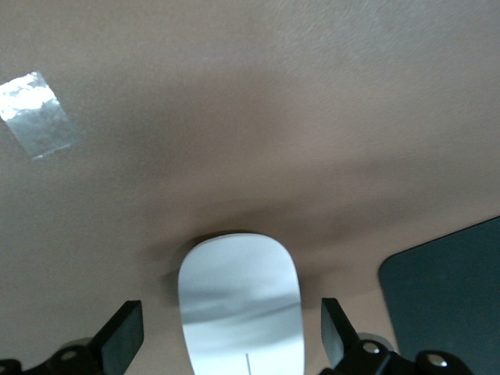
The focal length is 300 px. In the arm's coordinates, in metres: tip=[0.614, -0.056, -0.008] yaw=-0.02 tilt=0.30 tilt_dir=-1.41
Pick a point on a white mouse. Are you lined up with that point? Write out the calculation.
White mouse: pixel (240, 292)
Spot straight below the gripper: (233, 305)
Gap right in the image ≈ 0.005 m
Gap up in the image ≈ 0.018 m
Image right, in the arm's axes = (cos(yaw), sin(yaw)) = (cos(-0.02), sin(-0.02)) = (1.000, -0.020)
Image up, in the arm's axes = (-sin(yaw), cos(yaw)) = (0.020, 1.000)
Move = gap right × image right + gap up × image up = 0.005 × (1.000, -0.020) + 0.018 × (0.020, 1.000) = (0.005, 0.018) m
Target = tip + move = (0.614, -0.056) + (0.005, 0.018) = (0.619, -0.038) m
Distance to move = √(0.005² + 0.018²) = 0.019 m
Lined up (within 0.02 m)? 0.019 < 0.02, so yes
